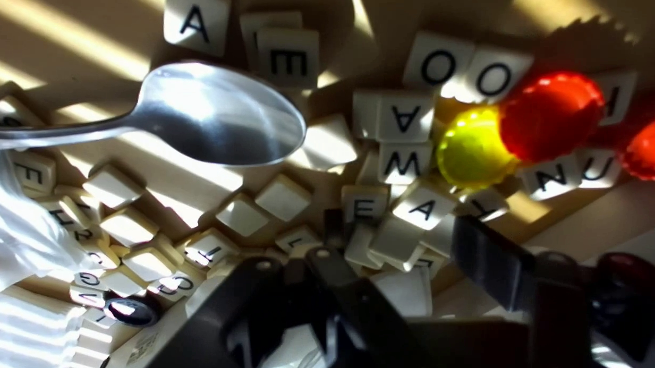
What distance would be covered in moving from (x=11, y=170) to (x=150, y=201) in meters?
0.053

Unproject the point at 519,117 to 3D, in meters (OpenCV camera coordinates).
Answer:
(0.063, -0.022, 0.127)

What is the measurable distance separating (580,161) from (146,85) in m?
0.158

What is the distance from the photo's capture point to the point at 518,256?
0.120m

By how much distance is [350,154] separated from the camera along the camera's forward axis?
0.144m

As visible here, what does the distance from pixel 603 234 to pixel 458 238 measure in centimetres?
5.3

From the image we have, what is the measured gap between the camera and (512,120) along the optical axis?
0.128 metres

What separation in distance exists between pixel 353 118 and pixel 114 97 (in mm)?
88

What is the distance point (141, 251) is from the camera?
18.5cm

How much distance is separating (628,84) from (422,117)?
6.5 centimetres

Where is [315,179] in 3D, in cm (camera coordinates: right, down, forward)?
(-0.5, -0.2, 16.2)

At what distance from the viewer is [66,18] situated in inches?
5.01

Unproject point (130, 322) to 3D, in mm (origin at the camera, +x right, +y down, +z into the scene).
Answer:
(-118, 83, 235)

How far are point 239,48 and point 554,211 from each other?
0.141m

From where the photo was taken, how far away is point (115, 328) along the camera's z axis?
0.252 meters

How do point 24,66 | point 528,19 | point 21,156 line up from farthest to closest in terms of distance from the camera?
1. point 21,156
2. point 24,66
3. point 528,19

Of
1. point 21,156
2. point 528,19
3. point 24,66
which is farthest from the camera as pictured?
point 21,156

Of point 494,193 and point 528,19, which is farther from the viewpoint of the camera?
point 494,193

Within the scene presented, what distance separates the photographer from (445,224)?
0.534ft

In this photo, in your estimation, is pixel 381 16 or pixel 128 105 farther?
pixel 128 105

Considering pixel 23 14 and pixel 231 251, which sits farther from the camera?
pixel 231 251

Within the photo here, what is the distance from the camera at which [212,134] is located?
13.9 cm

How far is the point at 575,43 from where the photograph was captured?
0.121 m
